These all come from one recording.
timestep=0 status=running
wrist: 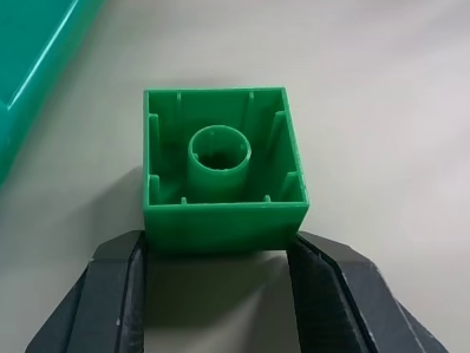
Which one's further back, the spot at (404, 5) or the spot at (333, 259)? The spot at (404, 5).
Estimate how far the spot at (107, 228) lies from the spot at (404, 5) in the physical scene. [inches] Approx. 5 inches.
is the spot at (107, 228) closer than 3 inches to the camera Nope.
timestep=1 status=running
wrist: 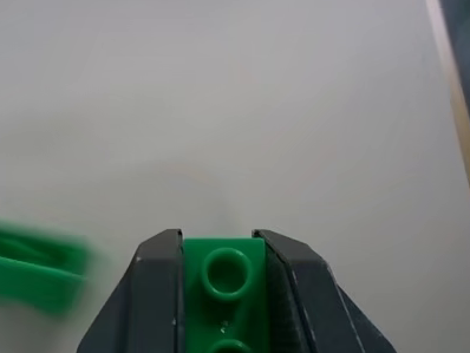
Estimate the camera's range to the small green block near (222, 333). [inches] Approx. 3 inches.
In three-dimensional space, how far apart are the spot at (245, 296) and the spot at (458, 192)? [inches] Approx. 3 inches.
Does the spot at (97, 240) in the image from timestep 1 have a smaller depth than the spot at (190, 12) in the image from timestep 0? Yep.
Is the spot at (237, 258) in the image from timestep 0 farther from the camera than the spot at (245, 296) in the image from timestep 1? Yep.
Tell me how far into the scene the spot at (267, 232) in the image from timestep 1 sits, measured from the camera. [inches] Approx. 4 inches.
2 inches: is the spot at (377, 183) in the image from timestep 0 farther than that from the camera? Yep.
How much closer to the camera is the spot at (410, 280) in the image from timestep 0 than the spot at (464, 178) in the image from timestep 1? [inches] 1 inch.
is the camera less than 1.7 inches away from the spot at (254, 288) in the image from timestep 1 Nope.
